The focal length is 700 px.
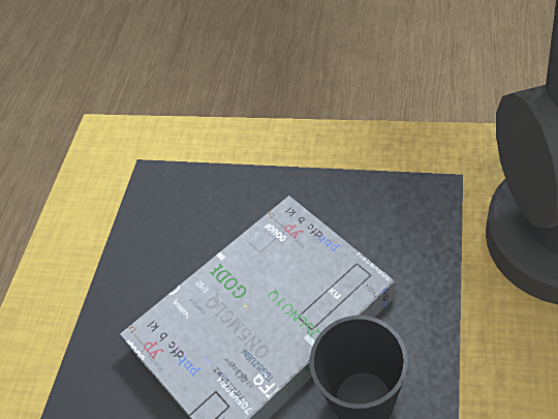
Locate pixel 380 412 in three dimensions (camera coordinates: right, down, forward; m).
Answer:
(0.072, 0.142, 0.492)

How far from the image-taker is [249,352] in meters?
0.557

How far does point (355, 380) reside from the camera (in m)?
0.557

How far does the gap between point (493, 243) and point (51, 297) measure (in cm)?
40.1

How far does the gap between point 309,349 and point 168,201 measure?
229 mm

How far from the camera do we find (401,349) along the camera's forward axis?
19.21 inches

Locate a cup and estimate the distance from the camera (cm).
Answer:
(360, 369), 55.7 cm

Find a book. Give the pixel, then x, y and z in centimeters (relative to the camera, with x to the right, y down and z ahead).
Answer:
(254, 321), at (-2.0, 9.1, 57.2)

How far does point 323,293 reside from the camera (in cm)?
57.8

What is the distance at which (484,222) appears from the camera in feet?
2.072

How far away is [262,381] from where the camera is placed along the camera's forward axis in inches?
21.32

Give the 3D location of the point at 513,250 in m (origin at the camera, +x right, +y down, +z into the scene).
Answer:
(0.194, 0.034, 0.571)

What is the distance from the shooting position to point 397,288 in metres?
0.603

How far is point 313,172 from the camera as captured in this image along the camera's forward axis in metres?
0.691
